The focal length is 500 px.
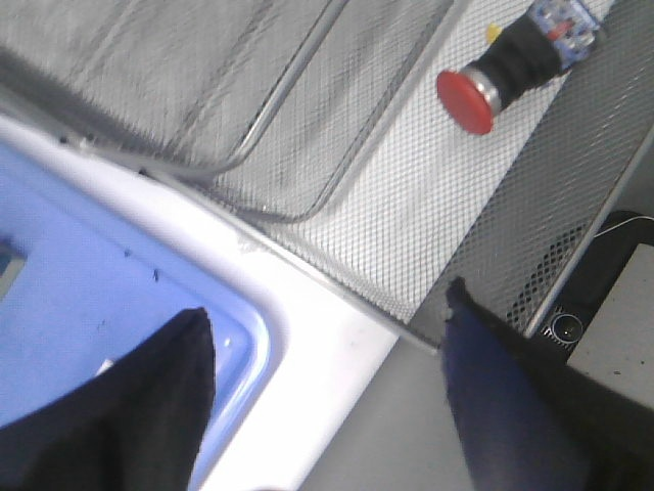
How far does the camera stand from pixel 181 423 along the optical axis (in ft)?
0.31

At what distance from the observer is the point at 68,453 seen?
0.203ft

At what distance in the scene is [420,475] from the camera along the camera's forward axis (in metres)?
1.05

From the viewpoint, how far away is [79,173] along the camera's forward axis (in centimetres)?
39.2

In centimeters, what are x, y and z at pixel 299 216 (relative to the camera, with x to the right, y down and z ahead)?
(-1.8, -0.4, 32.3)

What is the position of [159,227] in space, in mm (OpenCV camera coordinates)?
(-127, 4, 380)

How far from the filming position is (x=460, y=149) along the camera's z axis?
13.99 inches

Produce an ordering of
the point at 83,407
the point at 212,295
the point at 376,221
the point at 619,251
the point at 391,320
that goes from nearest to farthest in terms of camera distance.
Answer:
1. the point at 83,407
2. the point at 391,320
3. the point at 212,295
4. the point at 376,221
5. the point at 619,251

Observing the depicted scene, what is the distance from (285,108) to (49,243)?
20.7cm

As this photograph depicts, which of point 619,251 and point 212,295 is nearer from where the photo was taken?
point 212,295

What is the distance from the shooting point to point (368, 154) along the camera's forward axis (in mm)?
366

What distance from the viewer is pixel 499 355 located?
0.298ft

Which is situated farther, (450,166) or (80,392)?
(450,166)

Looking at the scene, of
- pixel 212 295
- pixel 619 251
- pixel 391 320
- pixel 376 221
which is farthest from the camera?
pixel 619 251

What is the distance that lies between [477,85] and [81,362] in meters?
0.33

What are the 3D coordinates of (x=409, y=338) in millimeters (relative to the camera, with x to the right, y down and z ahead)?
(36, 52, 225)

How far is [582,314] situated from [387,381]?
0.41m

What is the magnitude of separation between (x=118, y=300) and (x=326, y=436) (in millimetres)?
181

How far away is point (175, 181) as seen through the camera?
0.801 ft

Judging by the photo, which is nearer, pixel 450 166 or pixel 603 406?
pixel 603 406

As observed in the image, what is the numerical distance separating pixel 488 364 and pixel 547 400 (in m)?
0.02

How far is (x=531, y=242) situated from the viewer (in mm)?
281

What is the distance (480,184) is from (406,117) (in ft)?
0.23
